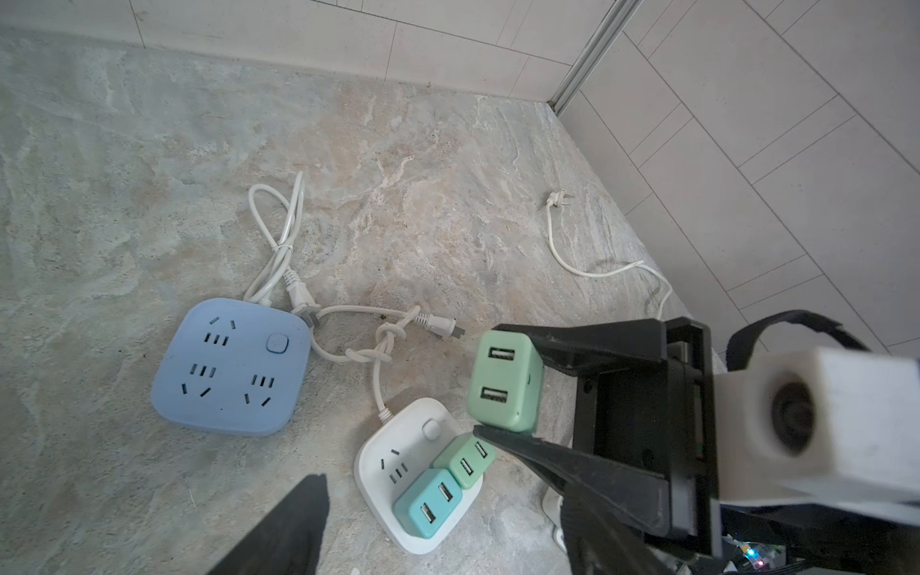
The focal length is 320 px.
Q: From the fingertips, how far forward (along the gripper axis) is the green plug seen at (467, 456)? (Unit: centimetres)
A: 11.7cm
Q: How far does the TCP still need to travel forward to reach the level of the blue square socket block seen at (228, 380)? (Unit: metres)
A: 0.142m
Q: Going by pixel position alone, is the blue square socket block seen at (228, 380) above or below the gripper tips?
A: above
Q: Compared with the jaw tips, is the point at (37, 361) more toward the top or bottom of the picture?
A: top
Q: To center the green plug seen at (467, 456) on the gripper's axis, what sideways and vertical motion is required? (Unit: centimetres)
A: 2.1cm right, 12.7cm down
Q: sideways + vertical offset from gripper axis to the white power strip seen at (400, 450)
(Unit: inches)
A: 1.4in left, 5.7in down
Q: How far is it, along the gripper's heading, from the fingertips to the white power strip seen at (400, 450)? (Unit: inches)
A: 5.4in
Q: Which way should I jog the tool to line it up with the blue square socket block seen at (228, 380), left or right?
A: left
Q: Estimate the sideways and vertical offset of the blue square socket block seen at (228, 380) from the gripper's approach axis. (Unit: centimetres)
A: 16.7cm left, 7.4cm down
